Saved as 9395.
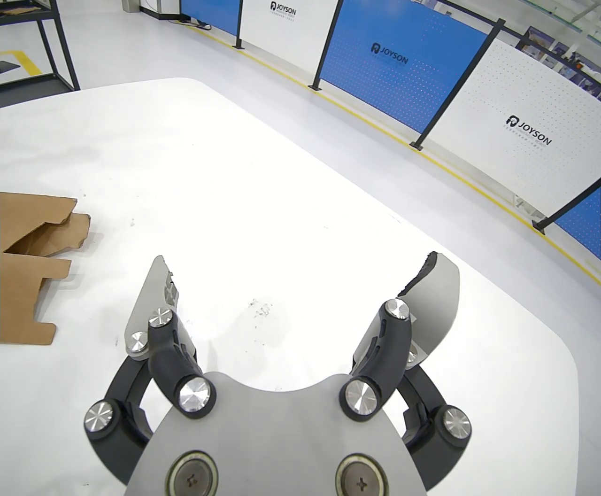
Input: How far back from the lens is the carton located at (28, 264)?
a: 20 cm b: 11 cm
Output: a
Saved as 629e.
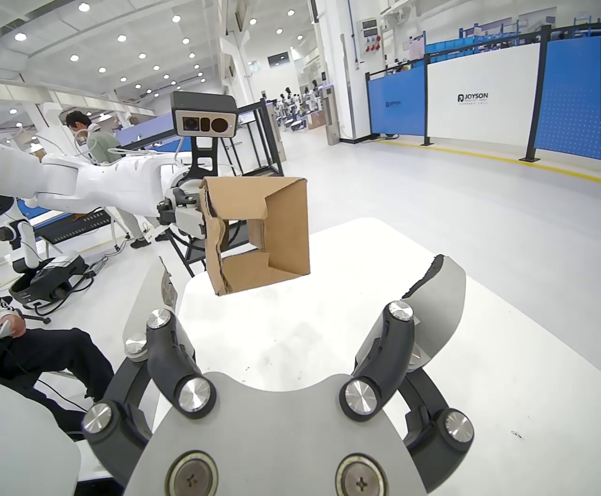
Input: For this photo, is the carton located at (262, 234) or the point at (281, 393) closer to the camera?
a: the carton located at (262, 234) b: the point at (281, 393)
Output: b
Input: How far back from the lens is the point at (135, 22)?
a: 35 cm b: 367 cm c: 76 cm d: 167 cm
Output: b
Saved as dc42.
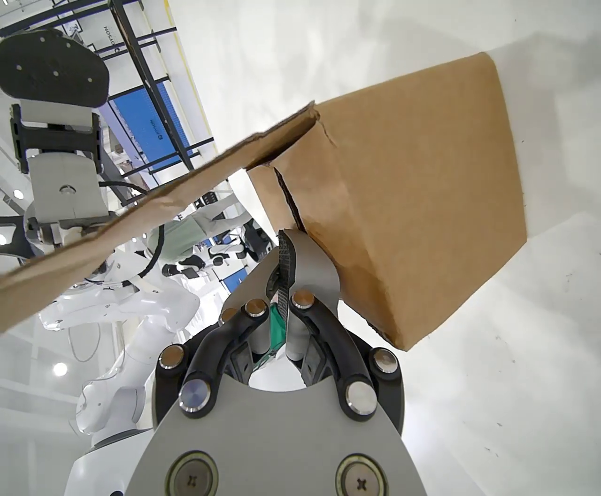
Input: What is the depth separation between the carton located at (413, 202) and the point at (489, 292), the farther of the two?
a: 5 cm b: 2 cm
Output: a
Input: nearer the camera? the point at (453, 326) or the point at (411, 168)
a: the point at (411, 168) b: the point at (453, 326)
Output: a
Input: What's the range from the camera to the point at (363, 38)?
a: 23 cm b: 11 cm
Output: b
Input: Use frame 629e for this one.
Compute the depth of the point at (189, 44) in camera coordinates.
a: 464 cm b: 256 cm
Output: a
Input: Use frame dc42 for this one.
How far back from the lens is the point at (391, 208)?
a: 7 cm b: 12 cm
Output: a
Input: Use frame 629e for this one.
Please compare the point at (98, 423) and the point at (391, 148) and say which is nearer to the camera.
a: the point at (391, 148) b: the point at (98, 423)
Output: b
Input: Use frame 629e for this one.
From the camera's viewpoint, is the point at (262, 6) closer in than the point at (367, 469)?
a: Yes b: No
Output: b
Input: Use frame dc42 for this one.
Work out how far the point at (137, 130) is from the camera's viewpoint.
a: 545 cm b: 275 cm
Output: b
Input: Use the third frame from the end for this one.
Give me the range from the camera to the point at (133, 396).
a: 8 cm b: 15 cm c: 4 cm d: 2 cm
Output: a
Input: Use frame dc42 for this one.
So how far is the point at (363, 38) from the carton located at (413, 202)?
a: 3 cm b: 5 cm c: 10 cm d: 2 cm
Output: c
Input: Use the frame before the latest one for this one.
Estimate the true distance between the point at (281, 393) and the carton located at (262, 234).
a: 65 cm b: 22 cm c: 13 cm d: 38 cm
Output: c
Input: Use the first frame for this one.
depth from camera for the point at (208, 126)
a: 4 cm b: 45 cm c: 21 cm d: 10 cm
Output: b
